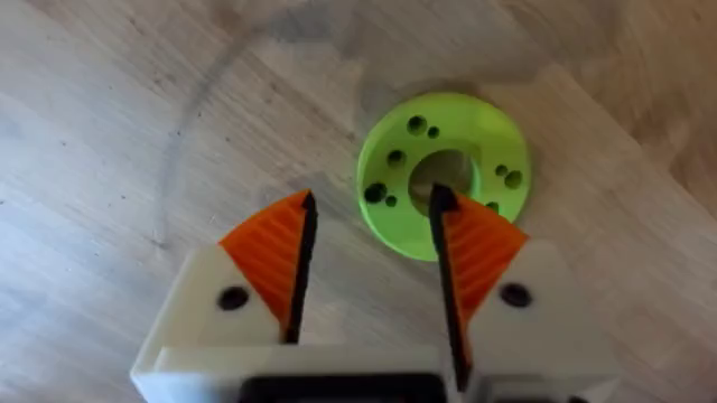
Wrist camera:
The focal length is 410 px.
Q: In three-dimensional space, how far apart are the point at column 585, row 190 and the point at column 552, row 18, in centimeters?
A: 9.7 centimeters.
Q: distance camera the point at column 235, row 36
Report lengths in centimeters.
A: 20.0 centimeters.
Q: how far is it the lime-green disc @ column 443, row 168 to the point at column 559, row 236
Report lengths in centimeters.
A: 8.6 centimeters.
Q: In this picture, how far from the camera is the lime-green disc @ column 443, row 168, in centimeters?
A: 22.0 centimeters.
